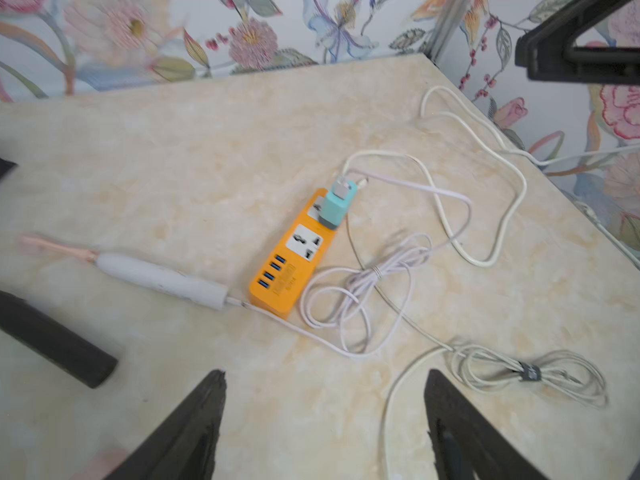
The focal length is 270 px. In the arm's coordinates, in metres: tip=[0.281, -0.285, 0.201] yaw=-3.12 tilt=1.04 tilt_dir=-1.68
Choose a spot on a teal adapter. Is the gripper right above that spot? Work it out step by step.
Teal adapter: pixel (339, 195)
Where the gripper would land: (284, 403)
Gap right in the picture ~ 0.039 m
Gap up in the picture ~ 0.178 m
Picture right, in the arm's axes = (cos(yaw), sin(yaw)) = (cos(-3.12), sin(-3.12)) = (-1.000, -0.022)
Picture up, in the arm's axes = (-sin(yaw), cos(yaw)) = (0.022, -1.000)
Move = gap right * picture right + gap up * picture up = 0.039 * (-1.000, -0.022) + 0.178 * (0.022, -1.000) = (-0.035, -0.179) m
Target = tip + move = (0.281, -0.285) + (-0.035, -0.179) = (0.246, -0.464) m
Length of the move = sqrt((-0.035)**2 + (-0.179)**2) = 0.182 m
Lined up (within 0.02 m)? 0.182 >= 0.02, so no
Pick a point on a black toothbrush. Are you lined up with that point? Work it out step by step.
Black toothbrush: pixel (83, 361)
Where the gripper would land: (284, 403)
Gap right in the picture ~ -0.171 m
Gap up in the picture ~ 0.028 m
Picture right, in the arm's axes = (cos(yaw), sin(yaw)) = (cos(-3.12), sin(-3.12)) = (-1.000, -0.022)
Picture up, in the arm's axes = (-sin(yaw), cos(yaw)) = (0.022, -1.000)
Move = gap right * picture right + gap up * picture up = -0.171 * (-1.000, -0.022) + 0.028 * (0.022, -1.000) = (0.172, -0.024) m
Target = tip + move = (0.281, -0.285) + (0.172, -0.024) = (0.453, -0.309) m
Length of the move = sqrt(0.172**2 + (-0.024)**2) = 0.174 m
Lined up (within 0.02 m)? 0.174 >= 0.02, so no
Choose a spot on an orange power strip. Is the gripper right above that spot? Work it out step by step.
Orange power strip: pixel (283, 275)
Where the gripper would land: (284, 403)
Gap right in the picture ~ -0.012 m
Gap up in the picture ~ 0.108 m
Picture right, in the arm's axes = (cos(yaw), sin(yaw)) = (cos(-3.12), sin(-3.12)) = (-1.000, -0.022)
Picture up, in the arm's axes = (-sin(yaw), cos(yaw)) = (0.022, -1.000)
Move = gap right * picture right + gap up * picture up = -0.012 * (-1.000, -0.022) + 0.108 * (0.022, -1.000) = (0.014, -0.108) m
Target = tip + move = (0.281, -0.285) + (0.014, -0.108) = (0.295, -0.393) m
Length of the move = sqrt(0.014**2 + (-0.108)**2) = 0.109 m
Lined up (within 0.02 m)? 0.109 >= 0.02, so no
